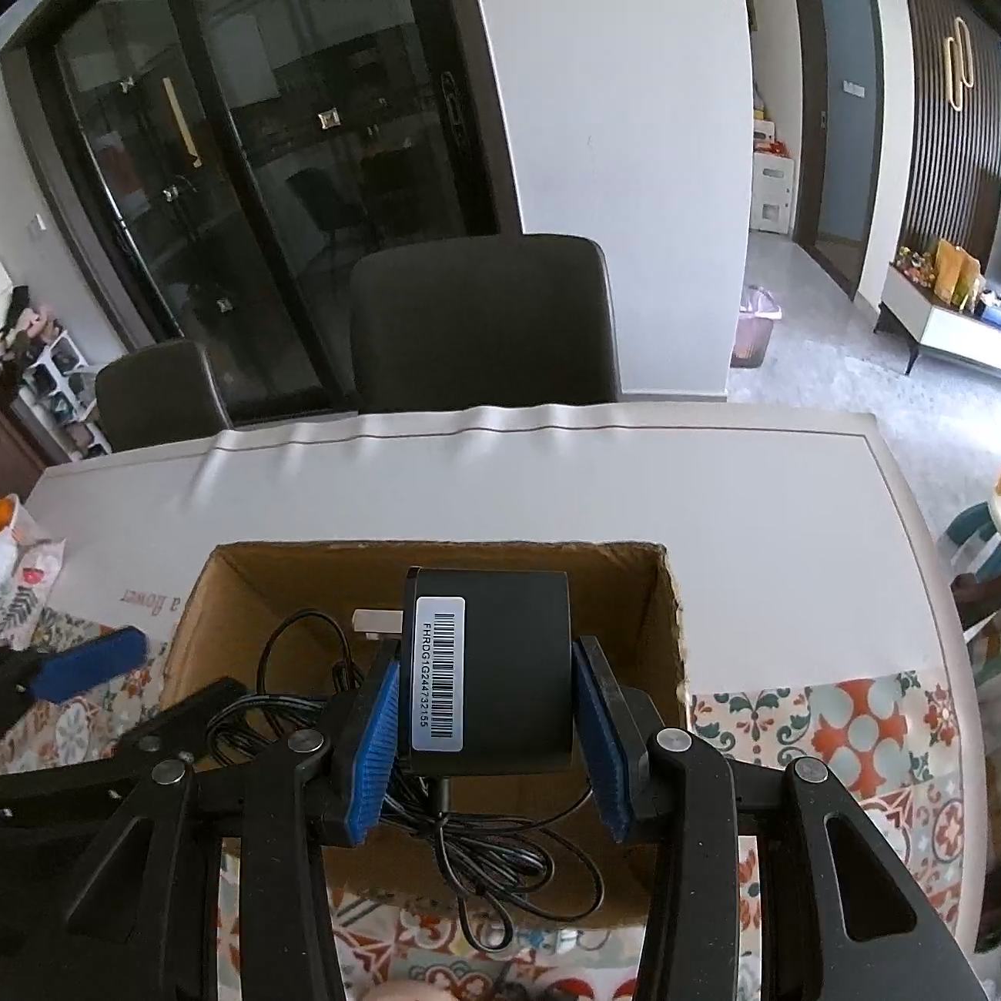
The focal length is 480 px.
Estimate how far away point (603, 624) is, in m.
0.238
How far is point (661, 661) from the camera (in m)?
0.176
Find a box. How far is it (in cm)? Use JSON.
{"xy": [624, 596], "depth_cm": 21.4}
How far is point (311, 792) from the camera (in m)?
0.067
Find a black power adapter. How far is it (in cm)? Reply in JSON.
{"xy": [487, 682], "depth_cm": 10.4}
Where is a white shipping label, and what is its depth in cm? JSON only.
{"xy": [440, 617], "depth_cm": 10.7}
